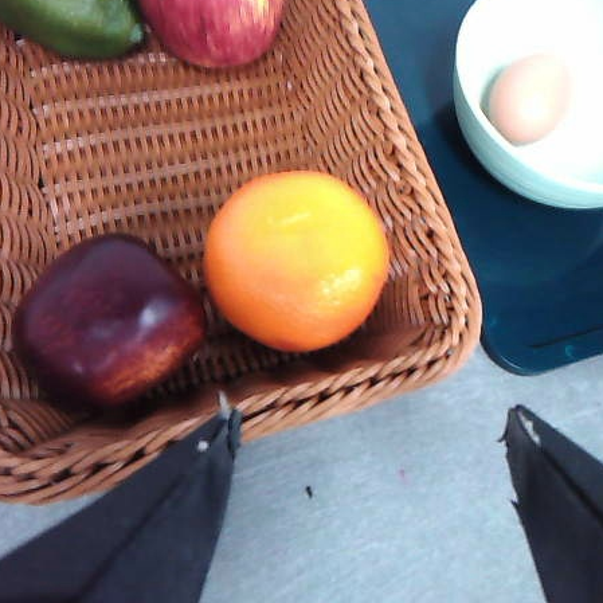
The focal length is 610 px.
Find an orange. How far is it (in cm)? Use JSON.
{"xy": [297, 246], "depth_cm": 23.5}
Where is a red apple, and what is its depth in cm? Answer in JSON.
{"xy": [214, 8], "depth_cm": 28.0}
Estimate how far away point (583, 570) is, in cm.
9.0
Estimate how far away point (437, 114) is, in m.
0.36
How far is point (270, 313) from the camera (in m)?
0.23
